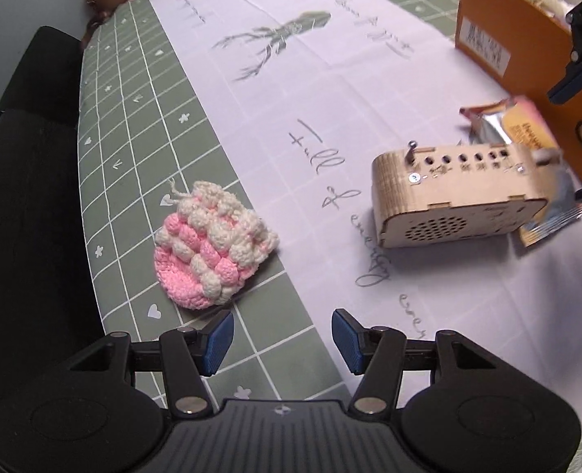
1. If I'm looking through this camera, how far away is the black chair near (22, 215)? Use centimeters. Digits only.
25.5
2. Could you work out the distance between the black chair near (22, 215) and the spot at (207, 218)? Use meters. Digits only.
0.258
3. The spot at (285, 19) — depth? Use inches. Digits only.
13.4
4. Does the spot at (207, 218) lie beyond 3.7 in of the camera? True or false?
True
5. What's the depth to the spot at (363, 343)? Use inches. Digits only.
4.1
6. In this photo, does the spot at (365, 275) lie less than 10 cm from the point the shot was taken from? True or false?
False
